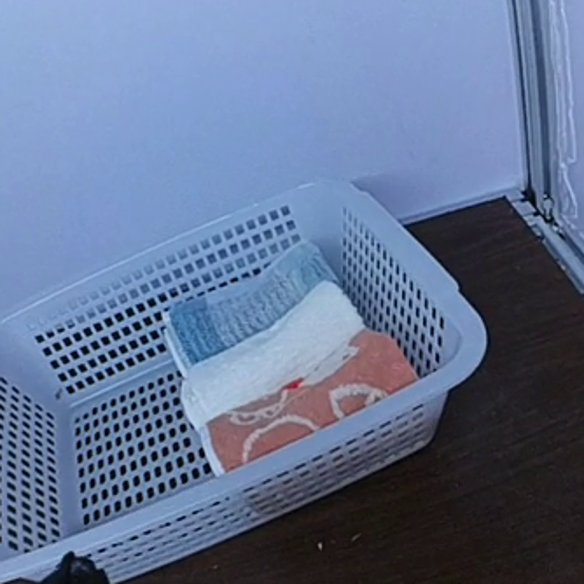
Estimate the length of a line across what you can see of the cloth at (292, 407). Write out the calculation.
Real size ≈ 12.9 cm
Edges: (207, 453), (400, 350)
Apparent size = sqrt((400 - 207)^2 + (453 - 350)^2) = 219 px
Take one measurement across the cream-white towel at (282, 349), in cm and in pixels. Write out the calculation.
Real size ≈ 13.5 cm
Edges: (186, 411), (352, 305)
Apparent size = sqrt((352 - 186)^2 + (411 - 305)^2) = 197 px
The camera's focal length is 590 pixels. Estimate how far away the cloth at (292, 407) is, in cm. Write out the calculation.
Distance from the camera = focal length * real size / apparent size = 590 * 12.9 / 219 = 34.8 cm
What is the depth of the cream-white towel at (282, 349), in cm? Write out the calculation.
Distance from the camera = focal length * real size / apparent size = 590 * 13.5 / 197 = 40.4 cm
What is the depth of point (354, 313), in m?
0.40
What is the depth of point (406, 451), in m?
0.38
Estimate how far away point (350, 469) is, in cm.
35.2
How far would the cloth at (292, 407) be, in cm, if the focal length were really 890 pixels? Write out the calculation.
Distance from the camera = focal length * real size / apparent size = 890 * 12.9 / 219 = 52.4 cm
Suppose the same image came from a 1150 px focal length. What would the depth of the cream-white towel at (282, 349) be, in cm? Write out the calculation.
Distance from the camera = focal length * real size / apparent size = 1150 * 13.5 / 197 = 78.8 cm
